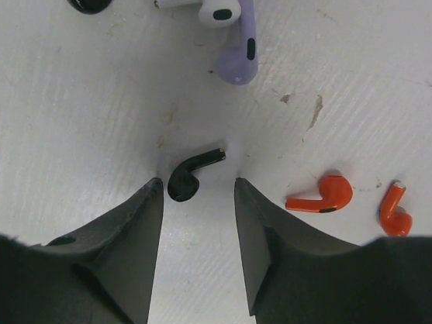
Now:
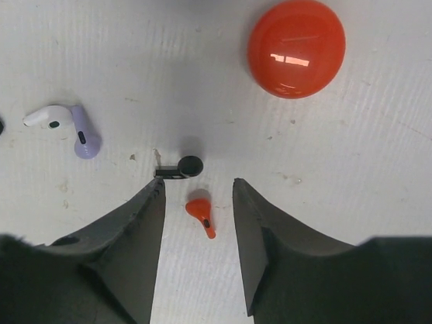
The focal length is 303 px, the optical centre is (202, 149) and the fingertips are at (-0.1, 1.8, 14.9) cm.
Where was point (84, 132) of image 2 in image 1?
[255, 41]
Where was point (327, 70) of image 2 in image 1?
out of view
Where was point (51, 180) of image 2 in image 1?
[153, 103]
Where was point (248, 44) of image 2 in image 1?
out of view
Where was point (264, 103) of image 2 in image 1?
out of view
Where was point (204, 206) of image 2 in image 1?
[346, 185]
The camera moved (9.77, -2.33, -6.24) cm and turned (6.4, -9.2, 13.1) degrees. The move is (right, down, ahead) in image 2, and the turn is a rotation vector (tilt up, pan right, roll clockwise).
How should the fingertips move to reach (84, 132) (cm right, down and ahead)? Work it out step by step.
In image 1: (255, 41)
Lens distortion: small
Corrected for the turn = (255, 41) rotated by (-6.4, 9.2, -13.1) degrees = (281, 60)
Disparity in x = 281 - 84 = 197 px
Pixels from centre = 281 - 202 = 79 px
Depth = (focal length · move right - pixels from centre · move ahead) / disparity = (303 · 9.77 - 79 · (-6.24)) / 197 = (2960.31 - (-492.96)) / 197 = 3453.27 / 197 = 17.5 cm
Right of the camera = (x - centre x) · depth / focal length = (84 - 202) · 17.5 / 303 = -6.8 cm
Down from the camera = (y - centre y) · depth / focal length = (132 - 149) · 17.5 / 303 = -1.0 cm
From the fingertips = (right, down, depth) - fingertips = (-6.8, -1.0, 17.5) - (-0.1, 1.8, 14.9) = (-6.7, -2.8, 2.6) cm
If I closed now, would that point be between the fingertips? no
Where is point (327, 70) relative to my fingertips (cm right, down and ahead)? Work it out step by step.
In image 1: out of view, so can't triangulate
Depth by eye ≈ 15.2 cm
Right of the camera = (x - centre x) · depth / focal length = (327 - 202) · 15.2 / 303 = 6.3 cm
Down from the camera = (y - centre y) · depth / focal length = (70 - 149) · 15.2 / 303 = -4.0 cm
From the fingertips = (right, down, depth) - fingertips = (6.3, -4.0, 15.2) - (-0.1, 1.8, 14.9) = (6.4, -5.8, 0.3) cm
If I closed now, would that point be between the fingertips? no
